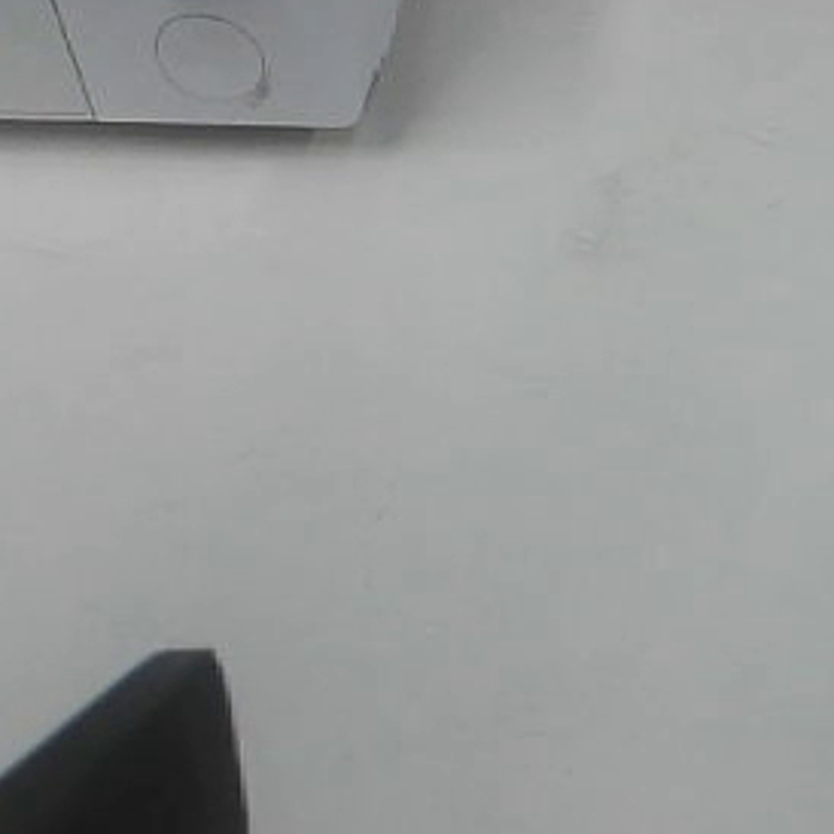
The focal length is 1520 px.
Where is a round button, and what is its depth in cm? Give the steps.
Location: (208, 56)
Endpoints: (159, 59), (263, 59)
Apparent size = 263 - 159 = 104 px
Actual size ≈ 3.5 cm
Depth = focal length × actual size / apparent size = 1520 × 3.5 / 104 = 51.2 cm
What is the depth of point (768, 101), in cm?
56.6
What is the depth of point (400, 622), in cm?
40.9
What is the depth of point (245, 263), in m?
0.50
